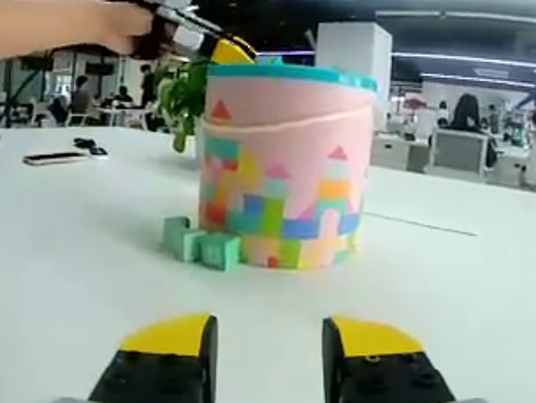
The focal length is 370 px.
(1) Would nudging the camera rightward bring the plant closer to the middle of the view?
a: yes
b: no
Solution: b
(2) If you kept only the pixel columns with index below width / 2, would the plant still be visible?
a: yes
b: no
Solution: a
